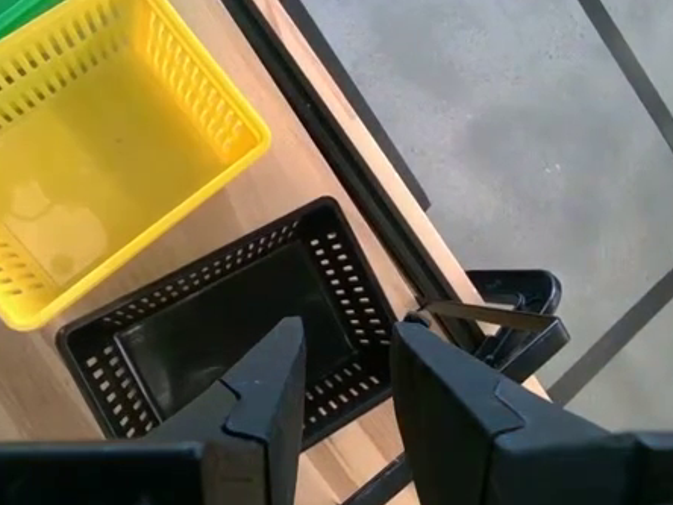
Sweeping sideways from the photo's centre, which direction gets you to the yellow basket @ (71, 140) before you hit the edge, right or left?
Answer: left
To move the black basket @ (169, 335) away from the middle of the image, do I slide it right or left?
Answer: left
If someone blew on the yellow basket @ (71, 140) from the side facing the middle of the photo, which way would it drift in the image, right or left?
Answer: left
